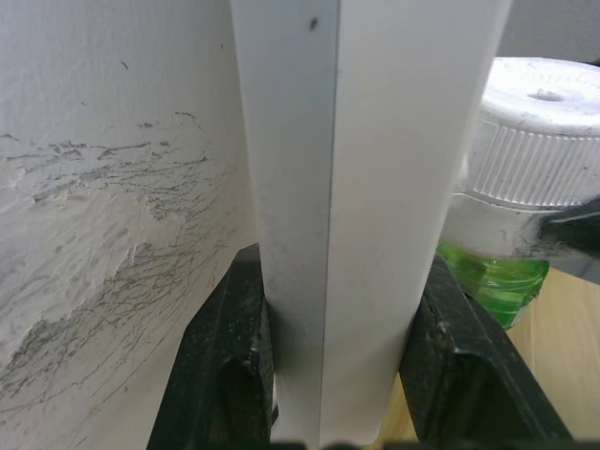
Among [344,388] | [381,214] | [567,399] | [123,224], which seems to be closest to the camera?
[381,214]

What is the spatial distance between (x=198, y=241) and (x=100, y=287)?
4.0cm

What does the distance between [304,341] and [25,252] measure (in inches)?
2.65

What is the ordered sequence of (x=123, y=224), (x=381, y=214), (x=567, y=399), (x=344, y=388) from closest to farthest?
(x=381, y=214) → (x=344, y=388) → (x=123, y=224) → (x=567, y=399)

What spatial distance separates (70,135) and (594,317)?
558mm

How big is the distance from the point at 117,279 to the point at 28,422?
4.4 cm

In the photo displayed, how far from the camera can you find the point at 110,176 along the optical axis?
0.314 feet

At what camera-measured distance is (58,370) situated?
0.104 meters

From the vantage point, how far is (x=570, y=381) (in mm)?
368

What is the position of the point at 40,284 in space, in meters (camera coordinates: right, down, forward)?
(-0.064, 0.015, 0.091)

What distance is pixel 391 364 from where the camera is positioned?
7.4 cm

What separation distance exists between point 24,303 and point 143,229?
0.115ft

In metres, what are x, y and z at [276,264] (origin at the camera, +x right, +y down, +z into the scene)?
(-0.004, 0.007, 0.063)

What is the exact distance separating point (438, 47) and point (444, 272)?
4.2 cm

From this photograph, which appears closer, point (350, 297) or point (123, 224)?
point (350, 297)

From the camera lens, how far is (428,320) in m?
0.065

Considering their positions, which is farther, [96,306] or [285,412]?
[96,306]

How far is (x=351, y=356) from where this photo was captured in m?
0.070

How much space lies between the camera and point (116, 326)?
0.118m

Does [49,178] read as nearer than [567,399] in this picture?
Yes

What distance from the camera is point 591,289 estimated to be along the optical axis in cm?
48.7

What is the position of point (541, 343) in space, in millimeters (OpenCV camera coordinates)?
(261, 128, 404)

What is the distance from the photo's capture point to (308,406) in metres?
0.080
